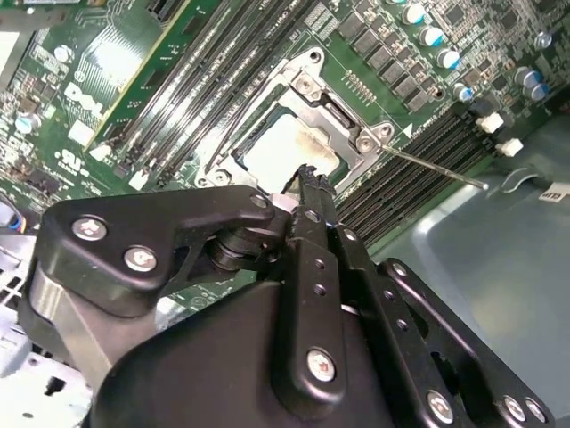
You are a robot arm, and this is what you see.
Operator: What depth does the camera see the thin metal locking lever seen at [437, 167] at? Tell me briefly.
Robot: About 20.2 centimetres.
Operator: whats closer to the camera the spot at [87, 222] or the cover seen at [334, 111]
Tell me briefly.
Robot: I'd say the spot at [87, 222].
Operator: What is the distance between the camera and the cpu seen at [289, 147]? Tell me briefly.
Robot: The cpu seen at [289, 147] sits about 19.2 centimetres away.
